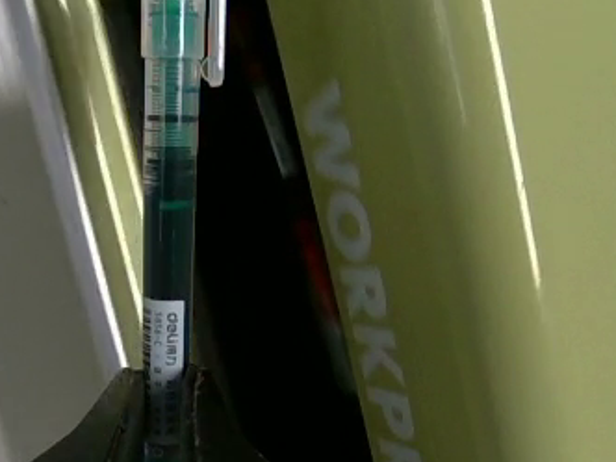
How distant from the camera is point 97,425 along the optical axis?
103mm

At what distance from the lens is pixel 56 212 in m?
0.303

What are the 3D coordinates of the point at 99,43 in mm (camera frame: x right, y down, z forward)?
(-50, -44, 172)

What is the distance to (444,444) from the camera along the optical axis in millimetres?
182

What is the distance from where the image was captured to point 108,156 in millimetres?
172

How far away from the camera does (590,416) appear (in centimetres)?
16.7

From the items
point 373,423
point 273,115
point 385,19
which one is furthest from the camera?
point 273,115

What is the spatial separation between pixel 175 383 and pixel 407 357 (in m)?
0.068

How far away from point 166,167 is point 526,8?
3.11 inches

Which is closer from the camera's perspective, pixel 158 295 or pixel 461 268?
pixel 158 295

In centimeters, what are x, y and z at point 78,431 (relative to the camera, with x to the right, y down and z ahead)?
(-3.3, 2.9, 10.0)

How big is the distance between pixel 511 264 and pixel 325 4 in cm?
7.2

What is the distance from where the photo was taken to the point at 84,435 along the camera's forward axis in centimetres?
9.9

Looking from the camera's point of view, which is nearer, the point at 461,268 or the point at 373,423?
the point at 461,268

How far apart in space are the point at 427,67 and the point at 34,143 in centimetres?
19.9

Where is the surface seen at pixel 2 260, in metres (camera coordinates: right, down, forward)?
(-0.128, 0.012, 0.290)

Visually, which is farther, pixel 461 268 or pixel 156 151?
pixel 461 268

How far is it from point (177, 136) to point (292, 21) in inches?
2.45

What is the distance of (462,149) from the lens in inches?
6.18

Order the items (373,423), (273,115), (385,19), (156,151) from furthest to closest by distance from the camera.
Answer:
1. (273,115)
2. (373,423)
3. (385,19)
4. (156,151)

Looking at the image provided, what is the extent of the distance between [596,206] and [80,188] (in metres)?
0.117

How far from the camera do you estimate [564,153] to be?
16.3 centimetres

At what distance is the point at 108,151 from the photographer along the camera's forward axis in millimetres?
172
